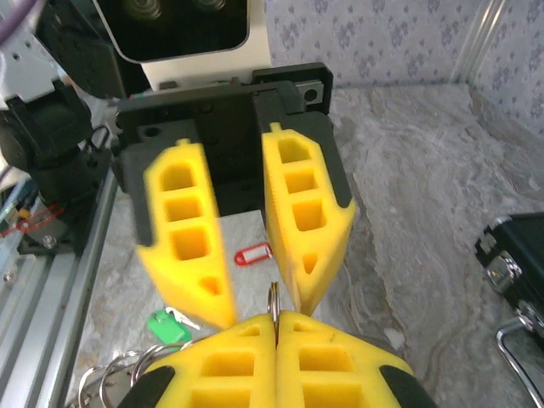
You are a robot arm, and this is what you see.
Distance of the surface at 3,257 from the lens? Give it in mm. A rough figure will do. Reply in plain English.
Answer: About 369 mm from the camera.
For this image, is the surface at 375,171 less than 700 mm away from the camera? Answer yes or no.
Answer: yes
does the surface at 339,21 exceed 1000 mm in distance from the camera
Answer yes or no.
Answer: no
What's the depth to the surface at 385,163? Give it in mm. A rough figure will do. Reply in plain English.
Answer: The camera is 516 mm from the surface at 385,163.
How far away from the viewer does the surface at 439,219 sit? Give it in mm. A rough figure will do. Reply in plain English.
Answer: The surface at 439,219 sits about 431 mm away.
